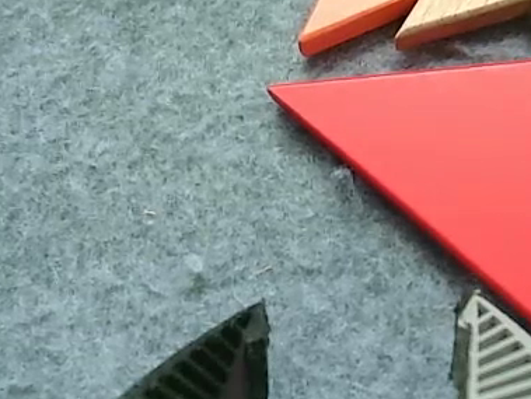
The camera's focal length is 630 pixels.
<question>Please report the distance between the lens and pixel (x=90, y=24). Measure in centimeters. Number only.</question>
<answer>19.4</answer>
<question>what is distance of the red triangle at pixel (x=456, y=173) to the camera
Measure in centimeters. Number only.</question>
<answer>14.5</answer>
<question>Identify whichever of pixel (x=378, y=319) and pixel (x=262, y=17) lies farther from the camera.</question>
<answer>pixel (x=262, y=17)</answer>
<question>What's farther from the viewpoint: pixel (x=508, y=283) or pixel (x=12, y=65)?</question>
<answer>pixel (x=12, y=65)</answer>
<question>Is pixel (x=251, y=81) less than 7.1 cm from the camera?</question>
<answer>No</answer>
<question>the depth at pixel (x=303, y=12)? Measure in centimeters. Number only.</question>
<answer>17.6</answer>
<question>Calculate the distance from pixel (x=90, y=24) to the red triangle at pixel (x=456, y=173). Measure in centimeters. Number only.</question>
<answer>11.7</answer>
